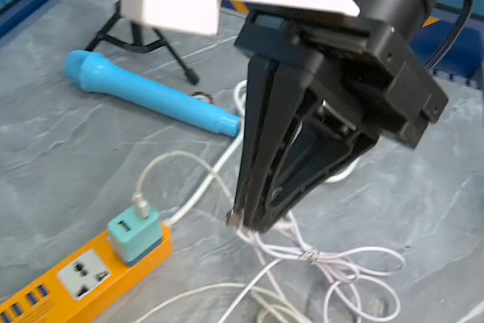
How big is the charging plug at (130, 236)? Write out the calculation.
Actual size ≈ 4.6 cm
Opposite edges: (113, 249), (158, 215)
Size in pixels = √((158 - 113)² + (249 - 215)²) = 56 px
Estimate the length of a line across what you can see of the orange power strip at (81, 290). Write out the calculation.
Actual size ≈ 5.6 cm
Opposite edges: (59, 263), (101, 313)
Size in pixels = √((101 - 59)² + (313 - 263)²) = 65 px
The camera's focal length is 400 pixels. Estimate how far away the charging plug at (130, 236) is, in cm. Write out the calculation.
Distance from the camera = focal length · actual size / size in pixels = 400 · 4.6 / 56 = 32.9 cm
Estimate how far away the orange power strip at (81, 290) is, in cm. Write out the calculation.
Distance from the camera = focal length · actual size / size in pixels = 400 · 5.6 / 65 = 34.5 cm
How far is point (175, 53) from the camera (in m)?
0.563
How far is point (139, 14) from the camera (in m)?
0.137
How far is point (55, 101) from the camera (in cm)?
52.2
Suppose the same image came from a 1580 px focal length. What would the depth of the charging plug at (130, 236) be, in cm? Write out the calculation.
Distance from the camera = focal length · actual size / size in pixels = 1580 · 4.6 / 56 = 129.8 cm
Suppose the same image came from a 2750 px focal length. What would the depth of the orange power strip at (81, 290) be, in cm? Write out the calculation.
Distance from the camera = focal length · actual size / size in pixels = 2750 · 5.6 / 65 = 236.9 cm
